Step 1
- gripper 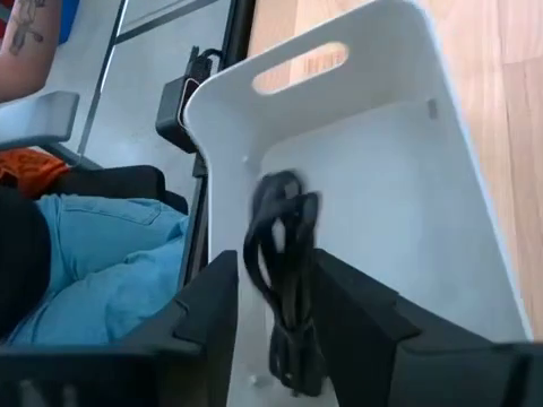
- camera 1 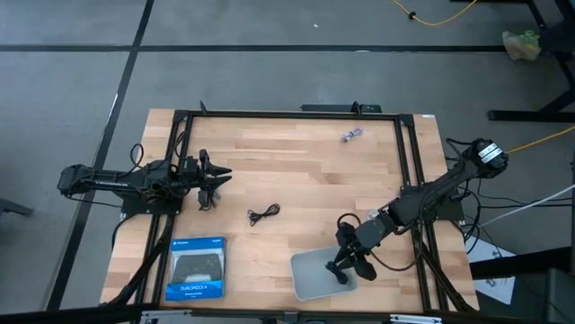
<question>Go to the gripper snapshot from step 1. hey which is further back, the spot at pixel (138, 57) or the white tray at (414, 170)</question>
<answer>the spot at pixel (138, 57)</answer>
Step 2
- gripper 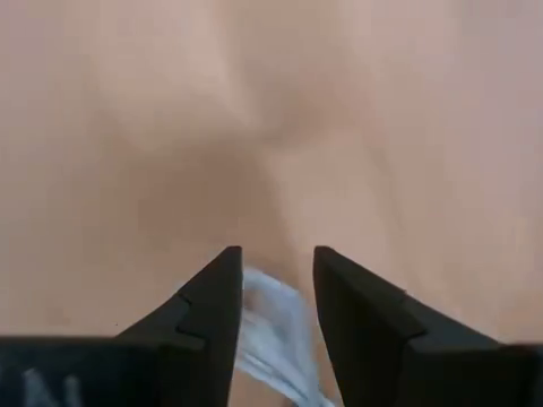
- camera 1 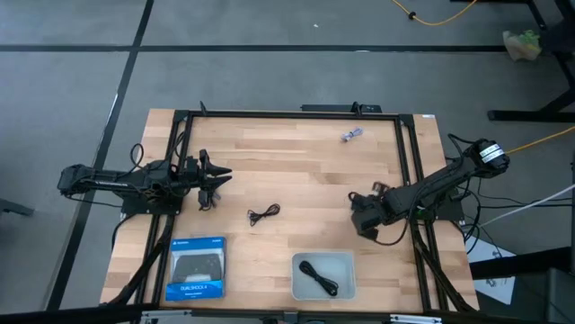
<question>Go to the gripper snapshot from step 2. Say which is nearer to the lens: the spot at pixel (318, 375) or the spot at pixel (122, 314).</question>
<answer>the spot at pixel (122, 314)</answer>
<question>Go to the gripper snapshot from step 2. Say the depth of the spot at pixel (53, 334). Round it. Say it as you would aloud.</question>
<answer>sixteen centimetres</answer>
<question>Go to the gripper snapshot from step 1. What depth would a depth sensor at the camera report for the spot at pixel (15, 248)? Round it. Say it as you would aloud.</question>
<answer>fifty-seven centimetres</answer>
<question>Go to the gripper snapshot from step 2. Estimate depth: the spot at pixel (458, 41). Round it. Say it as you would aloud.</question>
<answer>eighteen centimetres</answer>
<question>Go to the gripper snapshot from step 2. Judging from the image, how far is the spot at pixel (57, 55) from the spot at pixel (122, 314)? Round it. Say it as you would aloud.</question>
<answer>eleven centimetres</answer>
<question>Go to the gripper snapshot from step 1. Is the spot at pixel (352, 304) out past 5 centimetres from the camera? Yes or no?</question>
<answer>yes</answer>
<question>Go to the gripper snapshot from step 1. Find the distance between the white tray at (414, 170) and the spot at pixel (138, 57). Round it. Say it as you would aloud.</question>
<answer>one hundred ninety-six centimetres</answer>
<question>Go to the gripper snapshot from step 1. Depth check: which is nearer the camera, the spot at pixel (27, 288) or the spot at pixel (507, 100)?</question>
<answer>the spot at pixel (507, 100)</answer>
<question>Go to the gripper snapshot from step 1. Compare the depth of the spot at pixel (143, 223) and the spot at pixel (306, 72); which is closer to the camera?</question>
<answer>the spot at pixel (306, 72)</answer>
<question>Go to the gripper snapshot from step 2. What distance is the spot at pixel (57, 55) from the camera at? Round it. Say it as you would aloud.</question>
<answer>fourteen centimetres</answer>
